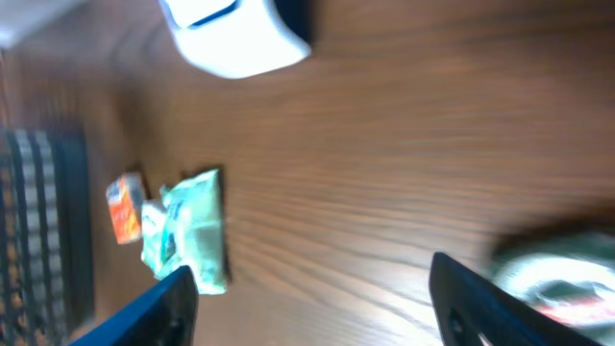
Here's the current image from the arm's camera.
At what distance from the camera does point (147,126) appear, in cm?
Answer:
Depth: 38.6cm.
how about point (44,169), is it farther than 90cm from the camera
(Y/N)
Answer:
N
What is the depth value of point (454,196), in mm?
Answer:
Roughly 197mm from the viewpoint.
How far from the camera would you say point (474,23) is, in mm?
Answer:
Looks like 183mm.
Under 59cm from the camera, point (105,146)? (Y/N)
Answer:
Y
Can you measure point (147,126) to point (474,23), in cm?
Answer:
36.1cm or so.
